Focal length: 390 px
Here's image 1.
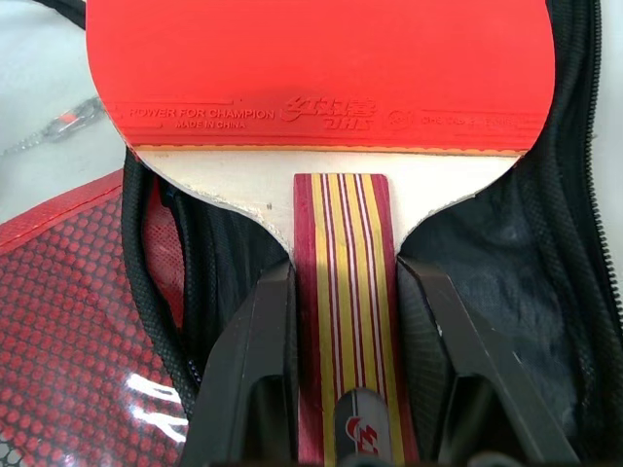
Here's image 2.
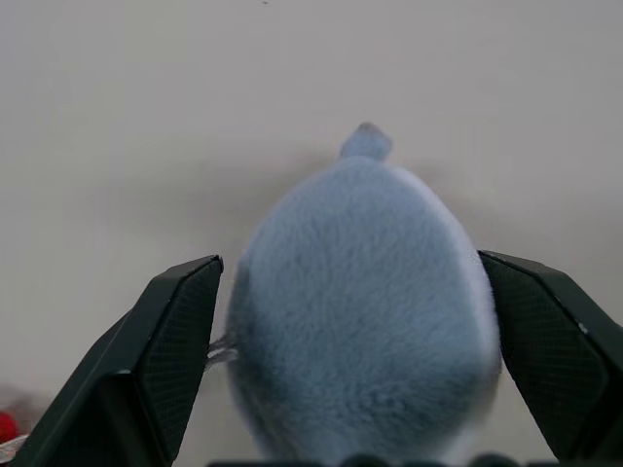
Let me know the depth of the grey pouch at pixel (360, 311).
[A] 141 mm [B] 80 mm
[B] 80 mm
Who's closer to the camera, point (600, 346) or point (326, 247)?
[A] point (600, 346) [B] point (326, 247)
[A] point (600, 346)
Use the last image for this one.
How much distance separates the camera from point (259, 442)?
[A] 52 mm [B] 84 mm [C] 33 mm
[B] 84 mm
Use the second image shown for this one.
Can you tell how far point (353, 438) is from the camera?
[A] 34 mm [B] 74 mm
[B] 74 mm
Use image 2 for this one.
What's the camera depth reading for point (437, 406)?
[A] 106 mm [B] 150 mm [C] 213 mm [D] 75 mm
[D] 75 mm
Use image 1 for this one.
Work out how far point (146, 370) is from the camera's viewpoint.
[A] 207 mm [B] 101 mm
[B] 101 mm
